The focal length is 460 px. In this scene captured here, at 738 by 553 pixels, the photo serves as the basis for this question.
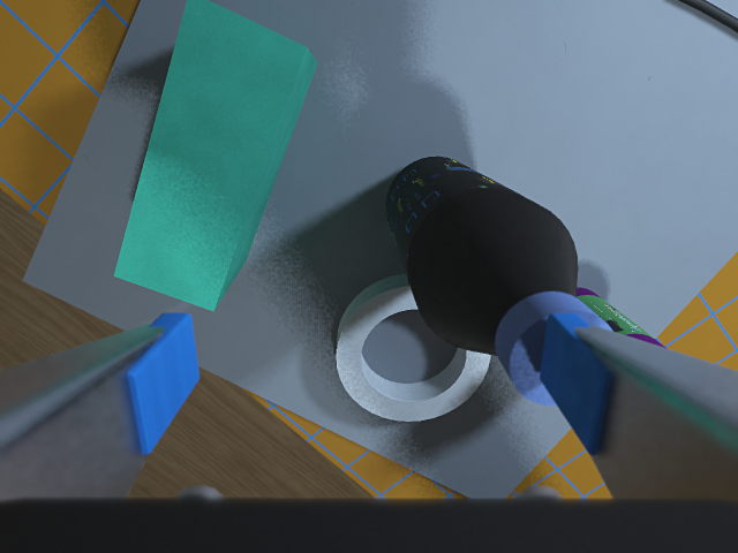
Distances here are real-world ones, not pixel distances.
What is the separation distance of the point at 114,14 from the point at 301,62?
0.147 m

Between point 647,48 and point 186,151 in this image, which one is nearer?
point 186,151

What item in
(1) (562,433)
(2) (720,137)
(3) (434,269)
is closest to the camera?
(3) (434,269)

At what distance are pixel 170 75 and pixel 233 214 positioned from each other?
6.7 cm

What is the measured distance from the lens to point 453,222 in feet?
0.559

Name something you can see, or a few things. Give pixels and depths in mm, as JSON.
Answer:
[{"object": "block", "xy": [212, 153], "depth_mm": 217}, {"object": "bottle", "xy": [484, 265], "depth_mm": 153}]

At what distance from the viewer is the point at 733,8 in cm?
28.0

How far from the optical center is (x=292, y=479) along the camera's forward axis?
1.290m

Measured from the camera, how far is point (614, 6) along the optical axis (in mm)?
277

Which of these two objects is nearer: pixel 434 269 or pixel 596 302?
pixel 434 269

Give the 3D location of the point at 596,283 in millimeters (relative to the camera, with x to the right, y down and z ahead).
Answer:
(169, 6, 341)

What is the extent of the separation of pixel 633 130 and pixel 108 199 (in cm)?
34.9

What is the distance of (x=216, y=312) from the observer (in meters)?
0.336

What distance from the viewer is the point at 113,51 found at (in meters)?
0.276

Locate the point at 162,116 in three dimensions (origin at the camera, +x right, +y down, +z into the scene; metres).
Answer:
(-0.095, -0.073, 0.210)

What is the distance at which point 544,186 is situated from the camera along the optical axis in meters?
0.314

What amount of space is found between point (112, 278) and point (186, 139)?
0.158 meters

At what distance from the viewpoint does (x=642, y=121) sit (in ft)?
0.989
